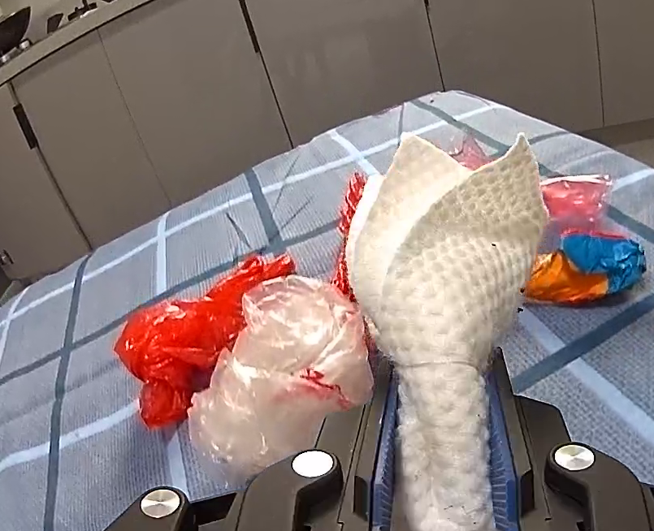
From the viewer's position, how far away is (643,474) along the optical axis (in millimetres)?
161

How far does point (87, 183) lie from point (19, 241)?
45.8 cm

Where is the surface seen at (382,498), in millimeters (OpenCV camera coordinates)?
(7, 38, 75)

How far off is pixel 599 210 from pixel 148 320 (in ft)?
0.954

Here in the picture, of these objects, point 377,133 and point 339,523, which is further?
point 377,133

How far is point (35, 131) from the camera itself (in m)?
1.367

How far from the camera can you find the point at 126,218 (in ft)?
4.991

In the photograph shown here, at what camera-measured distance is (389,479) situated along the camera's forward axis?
85mm

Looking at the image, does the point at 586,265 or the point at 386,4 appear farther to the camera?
the point at 386,4

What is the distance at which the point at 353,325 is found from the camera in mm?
236

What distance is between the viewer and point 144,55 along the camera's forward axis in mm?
1207

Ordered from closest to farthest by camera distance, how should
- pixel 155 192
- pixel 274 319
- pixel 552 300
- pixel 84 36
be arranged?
pixel 274 319 → pixel 552 300 → pixel 84 36 → pixel 155 192

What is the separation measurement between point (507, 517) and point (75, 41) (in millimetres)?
1505

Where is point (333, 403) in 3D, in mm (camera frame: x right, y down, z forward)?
(1, 58, 207)

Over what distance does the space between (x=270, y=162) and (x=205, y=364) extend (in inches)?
11.79

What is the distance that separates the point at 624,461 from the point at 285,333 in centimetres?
15.5

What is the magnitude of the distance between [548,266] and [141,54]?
1277 mm

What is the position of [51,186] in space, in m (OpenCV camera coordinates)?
(-0.925, -0.241, 1.469)

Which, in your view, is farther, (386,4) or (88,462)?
(386,4)

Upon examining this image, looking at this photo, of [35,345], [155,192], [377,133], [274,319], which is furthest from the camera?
[155,192]

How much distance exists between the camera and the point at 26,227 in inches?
62.34

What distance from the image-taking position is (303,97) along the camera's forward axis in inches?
49.07

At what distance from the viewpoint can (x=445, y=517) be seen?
3.43 inches
